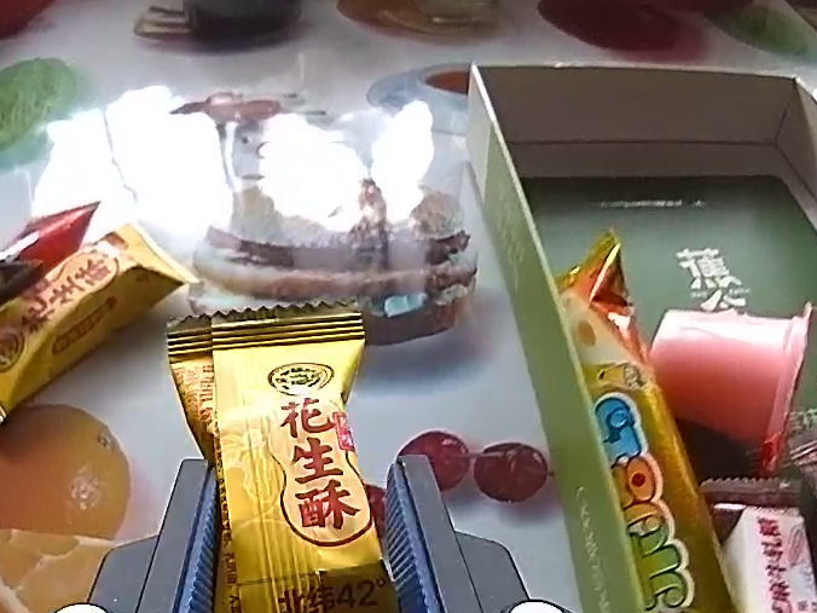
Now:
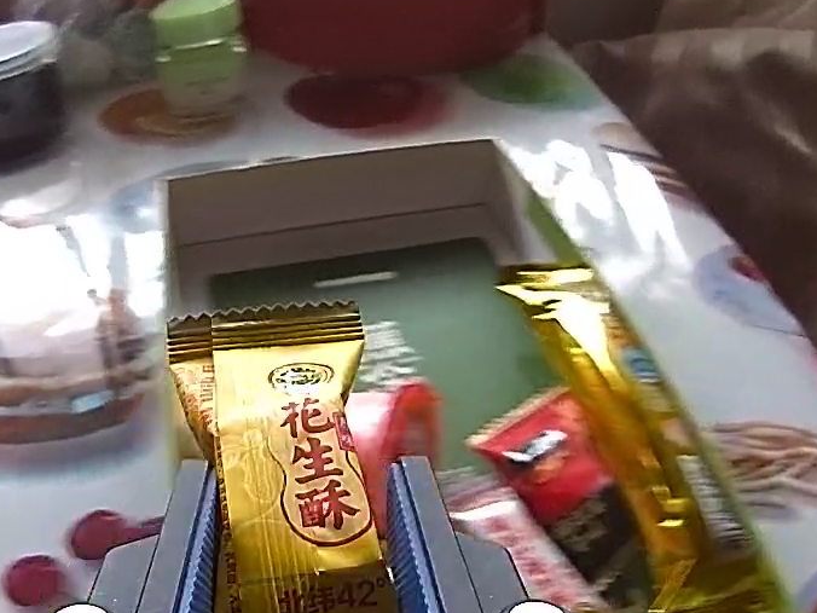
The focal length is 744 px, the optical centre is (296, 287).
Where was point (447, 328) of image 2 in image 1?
[760, 264]
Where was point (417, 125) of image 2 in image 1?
[686, 55]
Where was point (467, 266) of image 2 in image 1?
[765, 204]
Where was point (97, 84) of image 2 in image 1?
out of view
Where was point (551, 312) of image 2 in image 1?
out of view
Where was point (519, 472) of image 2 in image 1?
out of view
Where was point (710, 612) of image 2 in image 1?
out of view
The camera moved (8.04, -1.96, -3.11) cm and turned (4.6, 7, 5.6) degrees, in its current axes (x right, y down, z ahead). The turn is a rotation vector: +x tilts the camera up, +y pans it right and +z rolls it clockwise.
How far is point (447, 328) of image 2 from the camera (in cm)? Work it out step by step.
Same point in image 1: (760, 264)
Lens distortion: too large to triangulate
Estimated depth ≈ 27.5 cm
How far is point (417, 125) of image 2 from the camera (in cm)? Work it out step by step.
Same point in image 1: (686, 55)
Lens distortion: too large to triangulate
Estimated depth ≈ 40.3 cm
